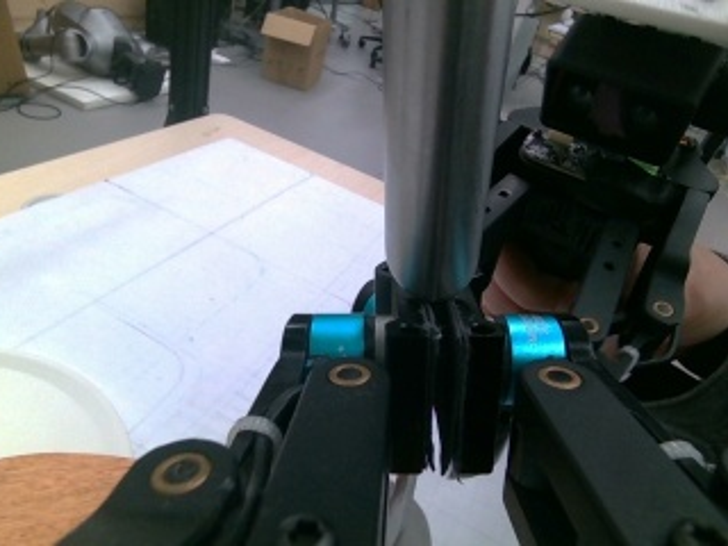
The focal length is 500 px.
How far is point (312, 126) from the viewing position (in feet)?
8.033

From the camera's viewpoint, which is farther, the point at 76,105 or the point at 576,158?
the point at 76,105

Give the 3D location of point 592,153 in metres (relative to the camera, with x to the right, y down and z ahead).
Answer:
(0.077, -0.040, 0.164)

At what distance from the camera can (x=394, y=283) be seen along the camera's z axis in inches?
3.87

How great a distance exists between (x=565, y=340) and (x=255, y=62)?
131.12 inches

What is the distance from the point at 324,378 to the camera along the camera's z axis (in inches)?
2.82

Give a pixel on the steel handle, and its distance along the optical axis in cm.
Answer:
(437, 137), 7.6 cm

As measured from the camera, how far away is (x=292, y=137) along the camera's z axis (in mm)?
2284

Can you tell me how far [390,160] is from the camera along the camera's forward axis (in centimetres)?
8.3

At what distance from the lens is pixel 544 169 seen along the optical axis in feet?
0.532

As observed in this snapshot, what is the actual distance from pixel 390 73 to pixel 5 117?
221.5cm

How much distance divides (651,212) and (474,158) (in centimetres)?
9.9

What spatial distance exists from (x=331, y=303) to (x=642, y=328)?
31.8cm

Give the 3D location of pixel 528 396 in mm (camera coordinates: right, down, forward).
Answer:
(23, 17, 68)

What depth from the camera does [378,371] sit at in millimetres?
73

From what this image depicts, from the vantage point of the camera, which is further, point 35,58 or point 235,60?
point 235,60

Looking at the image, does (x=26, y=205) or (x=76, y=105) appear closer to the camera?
(x=26, y=205)

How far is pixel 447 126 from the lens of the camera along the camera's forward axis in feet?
0.247
